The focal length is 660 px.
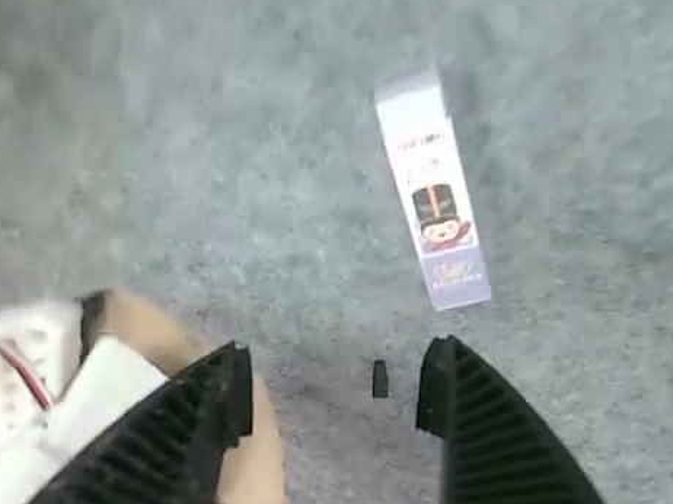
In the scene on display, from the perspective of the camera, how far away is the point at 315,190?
0.176 m

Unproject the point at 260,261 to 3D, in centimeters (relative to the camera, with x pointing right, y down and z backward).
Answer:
(-2.2, 0.3, -18.7)

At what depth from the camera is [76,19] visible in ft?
0.520

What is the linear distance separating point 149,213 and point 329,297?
0.185 ft

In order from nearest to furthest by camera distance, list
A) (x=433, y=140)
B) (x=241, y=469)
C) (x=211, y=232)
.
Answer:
1. (x=433, y=140)
2. (x=211, y=232)
3. (x=241, y=469)

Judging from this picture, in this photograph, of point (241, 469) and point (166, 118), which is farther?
point (241, 469)

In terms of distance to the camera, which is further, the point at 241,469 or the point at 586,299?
the point at 241,469

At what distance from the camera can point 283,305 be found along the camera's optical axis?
19.4 centimetres

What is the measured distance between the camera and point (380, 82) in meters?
0.161

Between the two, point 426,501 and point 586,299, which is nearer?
point 586,299

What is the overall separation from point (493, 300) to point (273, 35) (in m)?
0.092

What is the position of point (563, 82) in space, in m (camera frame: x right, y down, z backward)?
(0.052, -0.039, -0.159)

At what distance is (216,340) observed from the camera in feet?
0.664

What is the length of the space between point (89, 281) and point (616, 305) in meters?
0.150

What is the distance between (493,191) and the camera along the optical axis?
6.79 inches

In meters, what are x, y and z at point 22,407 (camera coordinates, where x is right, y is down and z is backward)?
(-0.098, 0.048, -0.201)

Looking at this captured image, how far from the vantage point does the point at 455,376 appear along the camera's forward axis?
0.394 feet

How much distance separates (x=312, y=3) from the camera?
15.4 centimetres

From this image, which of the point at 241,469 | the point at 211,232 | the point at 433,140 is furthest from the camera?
the point at 241,469

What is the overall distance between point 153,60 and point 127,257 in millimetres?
58

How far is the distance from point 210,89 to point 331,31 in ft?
0.108

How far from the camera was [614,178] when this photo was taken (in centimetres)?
16.9

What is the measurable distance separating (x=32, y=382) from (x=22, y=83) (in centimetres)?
8.8
